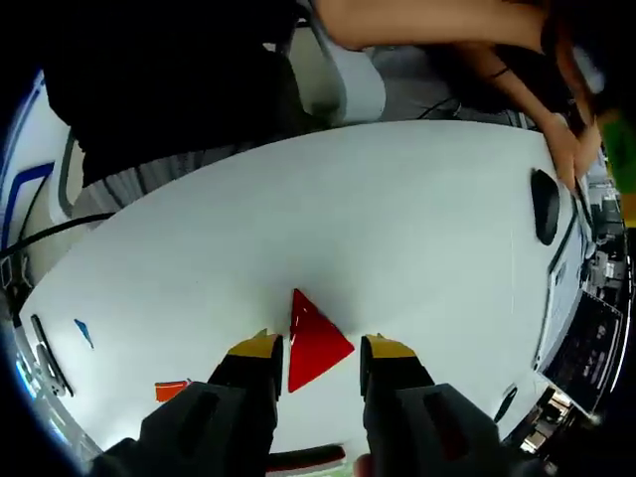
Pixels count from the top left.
Q1. How far off is the table at column 398, row 229 from whoever took this picture?
A1. The range from the camera to the table at column 398, row 229 is 13.1 centimeters.

Q2. What's the camera's distance to the red triangle at column 314, row 343?
A2. By my estimate, the red triangle at column 314, row 343 is 12.4 centimeters from the camera.

Q3. the depth at the spot at pixel column 192, row 187?
A3. The spot at pixel column 192, row 187 has a depth from the camera of 11.1 centimeters.

